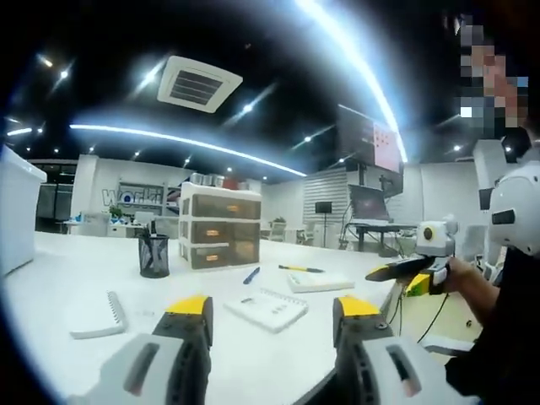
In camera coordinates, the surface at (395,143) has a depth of 101 centimeters.
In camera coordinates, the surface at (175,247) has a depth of 74 centimeters.
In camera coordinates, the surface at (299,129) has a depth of 330 centimeters.
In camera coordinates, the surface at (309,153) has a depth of 442 centimeters.
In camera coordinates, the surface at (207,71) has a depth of 138 centimeters.
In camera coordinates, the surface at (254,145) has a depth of 399 centimeters.
